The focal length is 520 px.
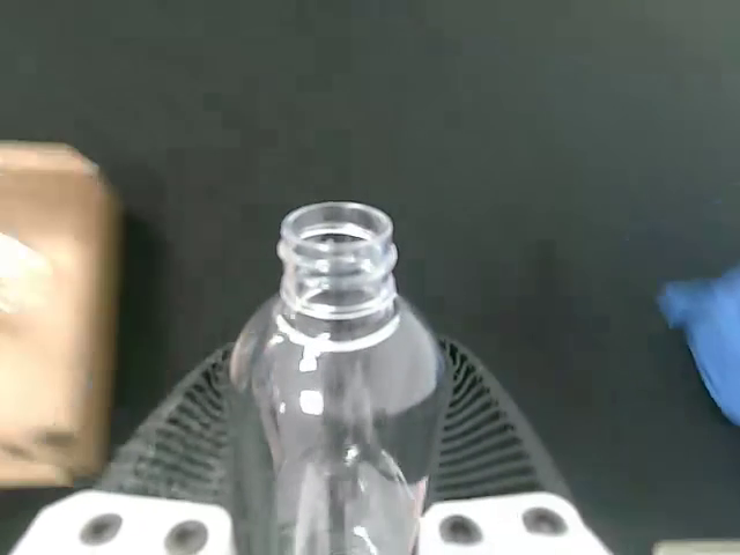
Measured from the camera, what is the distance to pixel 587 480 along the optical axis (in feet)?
1.02

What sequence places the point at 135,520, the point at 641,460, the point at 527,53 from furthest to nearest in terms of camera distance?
1. the point at 527,53
2. the point at 641,460
3. the point at 135,520

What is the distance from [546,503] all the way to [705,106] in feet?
1.34

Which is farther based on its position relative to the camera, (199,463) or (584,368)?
(584,368)

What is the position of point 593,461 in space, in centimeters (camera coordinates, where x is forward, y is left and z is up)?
(31.4, -13.8, -11.3)

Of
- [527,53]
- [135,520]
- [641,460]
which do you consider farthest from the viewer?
[527,53]

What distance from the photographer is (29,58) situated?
32.2 cm

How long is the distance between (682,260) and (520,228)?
0.371 feet

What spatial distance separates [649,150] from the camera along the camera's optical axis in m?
0.37

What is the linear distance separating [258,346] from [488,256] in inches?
9.75

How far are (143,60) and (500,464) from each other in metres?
0.34

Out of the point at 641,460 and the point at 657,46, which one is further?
the point at 657,46

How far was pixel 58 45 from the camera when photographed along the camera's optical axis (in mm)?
327

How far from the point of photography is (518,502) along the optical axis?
0.260 feet

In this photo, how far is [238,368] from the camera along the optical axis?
11.0 centimetres

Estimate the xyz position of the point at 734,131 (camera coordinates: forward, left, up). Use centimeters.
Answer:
(38.3, -27.2, 10.3)

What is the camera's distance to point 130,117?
12.68 inches

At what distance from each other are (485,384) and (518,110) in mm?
300

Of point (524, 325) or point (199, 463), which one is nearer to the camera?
point (199, 463)

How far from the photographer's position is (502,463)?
0.09 meters

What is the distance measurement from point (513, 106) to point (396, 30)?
97 mm

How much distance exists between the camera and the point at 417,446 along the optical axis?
0.349 feet

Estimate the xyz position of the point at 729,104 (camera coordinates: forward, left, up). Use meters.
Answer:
(0.388, -0.271, 0.124)
